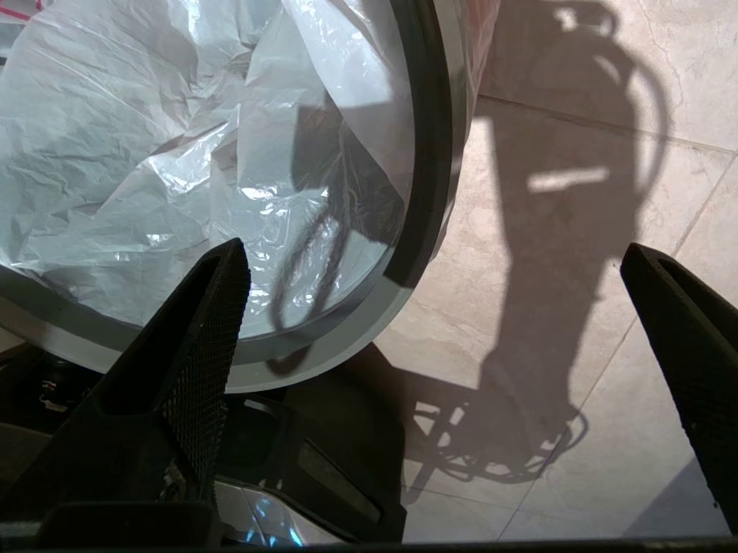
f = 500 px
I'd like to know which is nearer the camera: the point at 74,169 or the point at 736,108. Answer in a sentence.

It looks like the point at 74,169 is nearer.

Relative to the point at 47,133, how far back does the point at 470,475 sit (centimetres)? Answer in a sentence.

The gap is 49.1 cm.

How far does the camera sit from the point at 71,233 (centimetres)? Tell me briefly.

Estimated at 24.9 cm.

